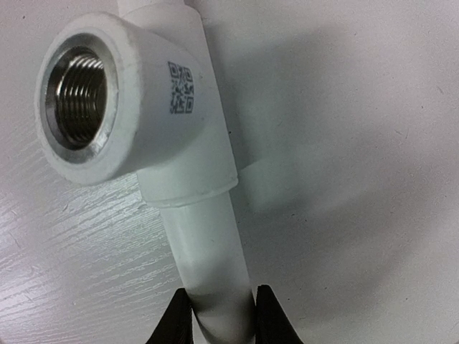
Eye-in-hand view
Input: If you scanned the image starting at its right edge, which would you reach last, the small printed code label seen at column 181, row 87 or the empty threaded socket seen at column 75, row 93?
Output: The empty threaded socket
Input: From the camera, which is not to the left of the other, the empty threaded socket seen at column 75, row 93 or the small printed code label seen at column 181, row 87?
Output: The small printed code label
